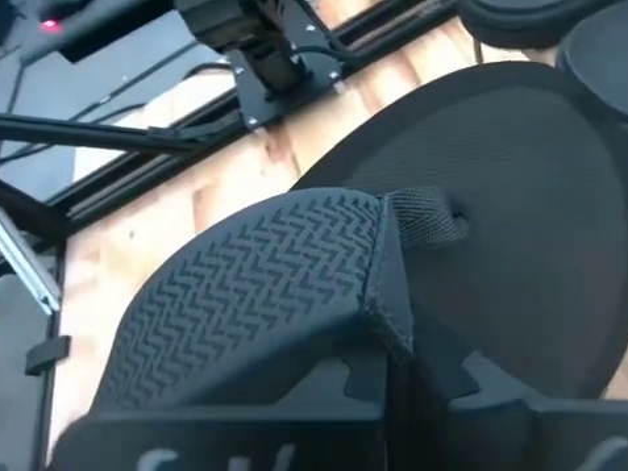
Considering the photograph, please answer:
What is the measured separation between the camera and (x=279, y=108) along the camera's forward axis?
492 millimetres

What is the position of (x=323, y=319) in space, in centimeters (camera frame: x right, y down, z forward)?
(0.2, 1.5, 7.9)

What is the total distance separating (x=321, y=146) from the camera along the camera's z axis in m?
0.464

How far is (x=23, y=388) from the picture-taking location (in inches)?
19.65

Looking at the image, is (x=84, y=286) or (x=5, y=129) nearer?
(x=5, y=129)

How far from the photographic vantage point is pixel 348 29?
1.658ft

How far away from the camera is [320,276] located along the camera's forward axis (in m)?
0.084

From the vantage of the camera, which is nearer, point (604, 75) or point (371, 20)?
point (604, 75)

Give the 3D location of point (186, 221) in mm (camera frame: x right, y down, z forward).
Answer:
(-145, -16, 507)

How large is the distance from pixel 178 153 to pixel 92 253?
168 millimetres

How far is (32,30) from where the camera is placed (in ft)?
2.813

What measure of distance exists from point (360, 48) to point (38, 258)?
48.7 centimetres

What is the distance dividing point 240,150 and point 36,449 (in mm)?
377

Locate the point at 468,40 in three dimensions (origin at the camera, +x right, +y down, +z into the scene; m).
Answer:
(0.164, -0.208, 0.441)

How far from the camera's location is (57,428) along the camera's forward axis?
448 millimetres

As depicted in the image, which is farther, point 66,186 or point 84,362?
point 66,186

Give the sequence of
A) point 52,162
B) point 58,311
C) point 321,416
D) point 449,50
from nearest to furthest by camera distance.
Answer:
point 321,416 < point 449,50 < point 58,311 < point 52,162

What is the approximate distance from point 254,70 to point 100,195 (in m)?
0.272

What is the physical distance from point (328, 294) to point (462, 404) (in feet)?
0.109

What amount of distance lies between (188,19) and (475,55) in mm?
282

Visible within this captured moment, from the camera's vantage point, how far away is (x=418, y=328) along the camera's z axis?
0.276 ft

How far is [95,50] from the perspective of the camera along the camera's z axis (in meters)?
0.822

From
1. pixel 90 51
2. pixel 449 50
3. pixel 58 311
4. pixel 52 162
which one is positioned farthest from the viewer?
pixel 90 51
